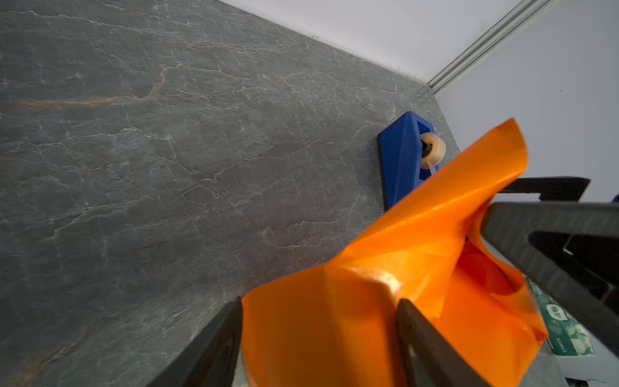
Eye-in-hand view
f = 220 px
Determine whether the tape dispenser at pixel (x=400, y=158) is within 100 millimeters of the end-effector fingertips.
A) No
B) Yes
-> A
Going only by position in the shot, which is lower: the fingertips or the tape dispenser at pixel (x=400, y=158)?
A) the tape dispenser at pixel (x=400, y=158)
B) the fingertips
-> B
